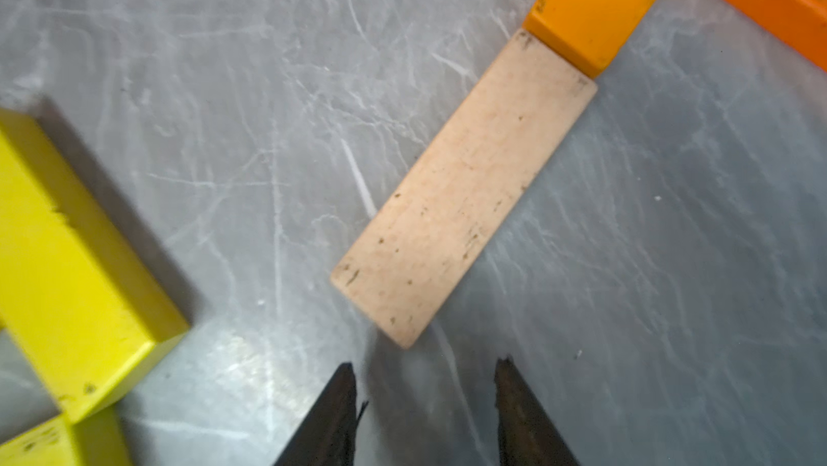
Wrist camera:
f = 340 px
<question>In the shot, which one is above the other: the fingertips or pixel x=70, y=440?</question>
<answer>The fingertips</answer>
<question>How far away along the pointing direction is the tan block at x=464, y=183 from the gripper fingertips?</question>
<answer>2.7 cm</answer>
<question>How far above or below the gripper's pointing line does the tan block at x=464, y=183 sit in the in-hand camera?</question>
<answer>Up by 4.4 cm</answer>
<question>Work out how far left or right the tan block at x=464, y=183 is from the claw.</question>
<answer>Right by 1.0 cm</answer>
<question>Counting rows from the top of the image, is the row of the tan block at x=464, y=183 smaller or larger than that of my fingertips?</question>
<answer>Smaller</answer>
